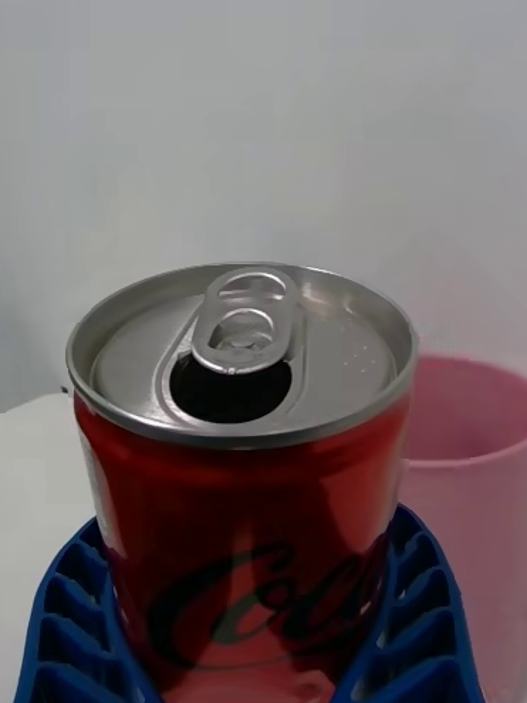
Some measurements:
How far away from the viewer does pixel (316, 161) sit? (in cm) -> 48.3 cm.
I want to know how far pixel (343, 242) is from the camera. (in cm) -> 49.1 cm.
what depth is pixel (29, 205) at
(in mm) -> 911 mm.
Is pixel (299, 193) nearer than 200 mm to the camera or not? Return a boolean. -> False
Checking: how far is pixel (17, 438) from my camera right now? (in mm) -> 884 mm.
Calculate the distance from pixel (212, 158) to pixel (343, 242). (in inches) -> 7.1 in.
